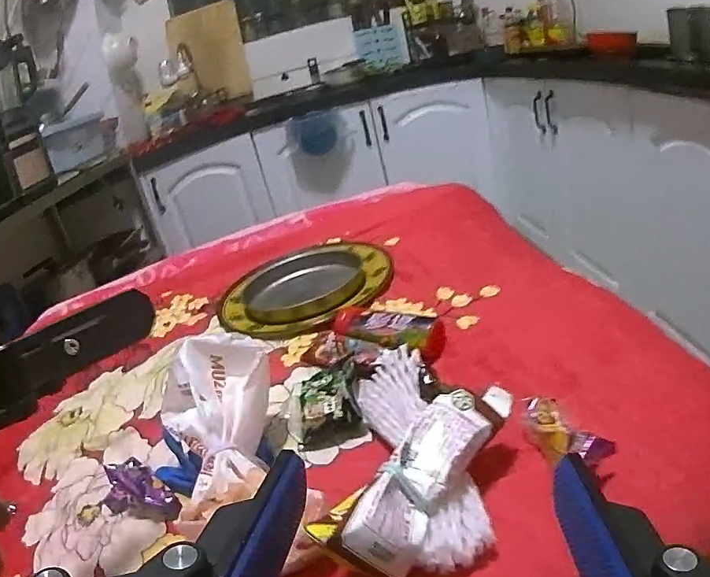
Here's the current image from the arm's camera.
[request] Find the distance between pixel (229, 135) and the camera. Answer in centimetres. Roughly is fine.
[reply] 156 cm
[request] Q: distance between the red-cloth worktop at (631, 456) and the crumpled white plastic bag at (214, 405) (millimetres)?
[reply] 252 mm
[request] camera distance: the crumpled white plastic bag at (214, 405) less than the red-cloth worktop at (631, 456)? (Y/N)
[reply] N
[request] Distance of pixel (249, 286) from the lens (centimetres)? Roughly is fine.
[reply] 54 cm
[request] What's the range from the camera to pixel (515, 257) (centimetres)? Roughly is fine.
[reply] 47 cm
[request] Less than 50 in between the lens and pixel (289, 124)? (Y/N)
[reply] N
